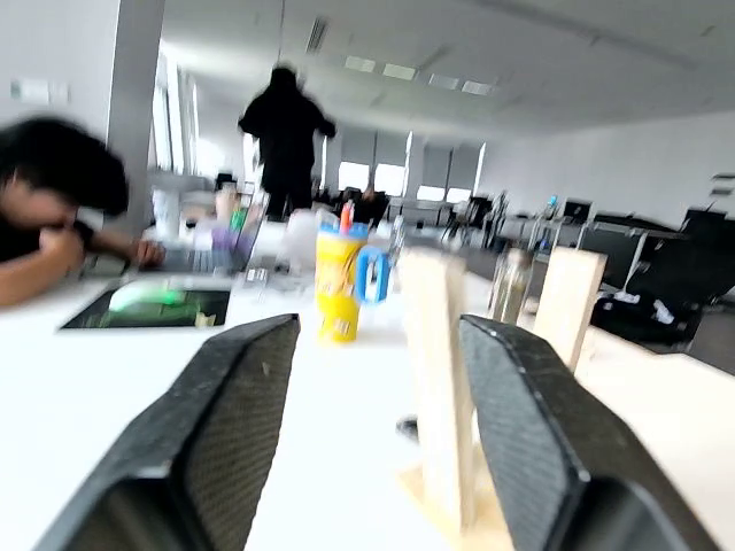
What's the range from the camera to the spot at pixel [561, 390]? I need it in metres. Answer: 0.060 metres
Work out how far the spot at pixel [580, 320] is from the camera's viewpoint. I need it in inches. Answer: 9.3 inches
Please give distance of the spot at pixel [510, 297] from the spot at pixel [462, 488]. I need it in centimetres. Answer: 54.9 centimetres
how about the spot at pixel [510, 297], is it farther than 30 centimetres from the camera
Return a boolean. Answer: true
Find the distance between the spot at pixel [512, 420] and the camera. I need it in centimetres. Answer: 6.6 centimetres
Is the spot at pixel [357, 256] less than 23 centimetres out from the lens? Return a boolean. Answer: false
